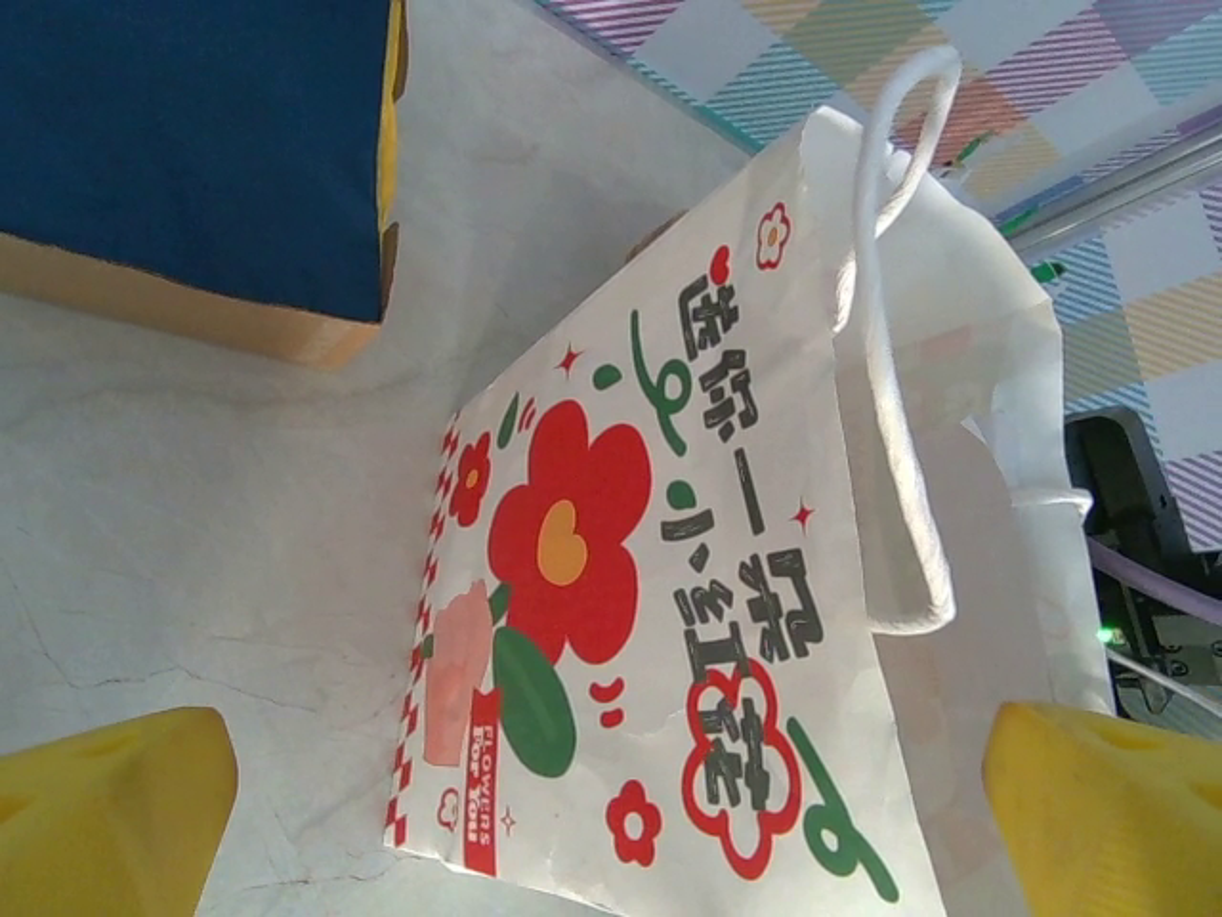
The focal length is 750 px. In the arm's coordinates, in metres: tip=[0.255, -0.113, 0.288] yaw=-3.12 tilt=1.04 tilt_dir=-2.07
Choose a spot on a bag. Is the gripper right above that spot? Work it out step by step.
Bag: at (592, 782)
Where the gripper would land: (142, 763)
Gap right in the picture ≈ 0.091 m
Gap up in the picture ≈ -0.006 m
Picture right, in the arm's axes = (cos(yaw), sin(yaw)) = (cos(-3.12), sin(-3.12)) = (-1.000, -0.022)
Picture up, in the arm's axes = (-sin(yaw), cos(yaw)) = (0.022, -1.000)
Move = gap right × picture right + gap up × picture up = 0.091 × (-1.000, -0.022) + (-0.006) × (0.022, -1.000) = (-0.091, 0.004) m
Goal = tip + move = (0.255, -0.113) + (-0.091, 0.004) = (0.164, -0.109) m
Length of the move = √((-0.091)² + 0.004²) = 0.091 m
Lined up (within 0.02 m)? 0.091 ≥ 0.02, so no
